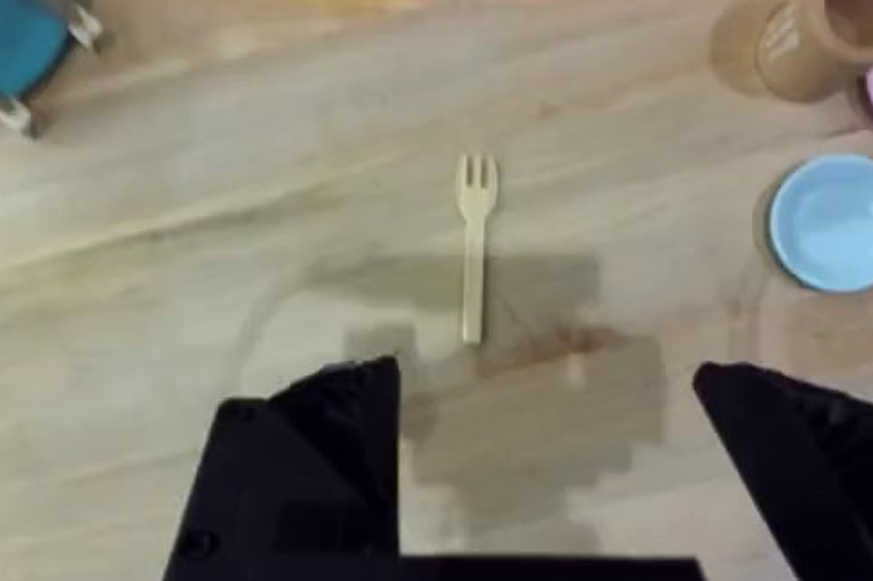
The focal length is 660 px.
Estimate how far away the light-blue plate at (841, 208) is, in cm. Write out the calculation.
True span ≈ 7.8 cm
Opposite edges: (841, 156), (841, 291)
Apparent span = 291 - 156 = 135 px
Depth = focal length × true span / apparent span = 660 × 7.8 / 135 = 38.1 cm
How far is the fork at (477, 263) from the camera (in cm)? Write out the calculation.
True span ≈ 11.4 cm
Opposite edges: (477, 156), (477, 343)
Apparent span = 343 - 156 = 187 px
Depth = focal length × true span / apparent span = 660 × 11.4 / 187 = 40.2 cm
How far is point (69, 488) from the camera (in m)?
0.41
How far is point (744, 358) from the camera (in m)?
0.39
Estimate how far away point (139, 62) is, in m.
0.41
